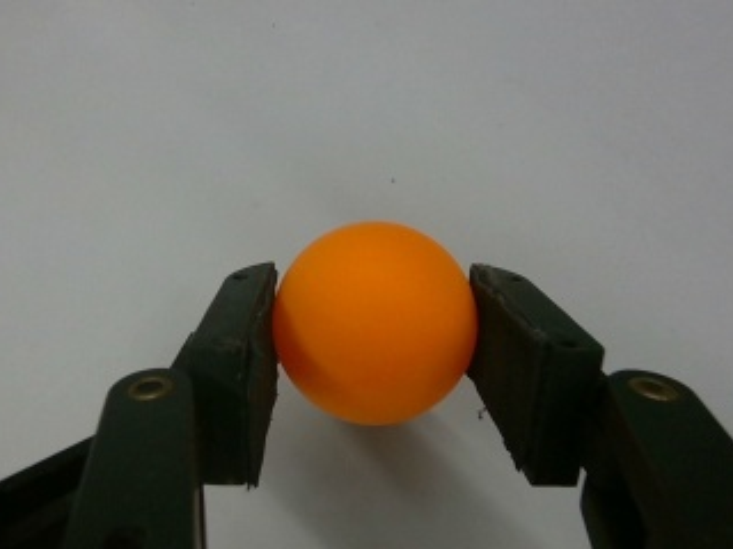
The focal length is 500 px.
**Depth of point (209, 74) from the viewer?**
7.3 inches

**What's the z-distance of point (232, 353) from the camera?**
2.7 inches

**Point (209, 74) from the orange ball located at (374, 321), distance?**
5.8 inches

